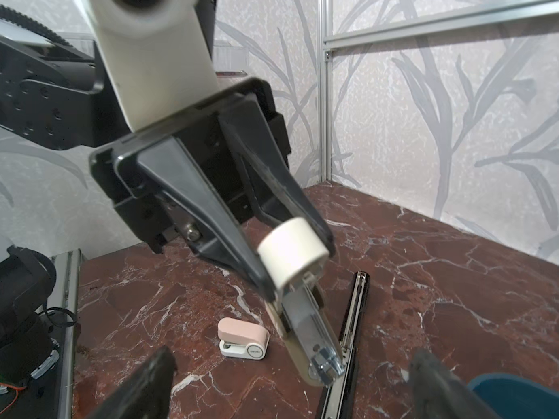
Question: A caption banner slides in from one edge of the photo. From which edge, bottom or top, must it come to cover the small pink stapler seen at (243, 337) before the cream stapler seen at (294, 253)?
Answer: Bottom.

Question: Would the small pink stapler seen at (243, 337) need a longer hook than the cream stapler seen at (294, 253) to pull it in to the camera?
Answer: Yes.

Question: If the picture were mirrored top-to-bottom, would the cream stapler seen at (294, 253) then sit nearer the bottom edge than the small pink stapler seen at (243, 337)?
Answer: Yes.

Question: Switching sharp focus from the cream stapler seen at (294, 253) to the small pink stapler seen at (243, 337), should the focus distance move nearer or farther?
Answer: Farther.

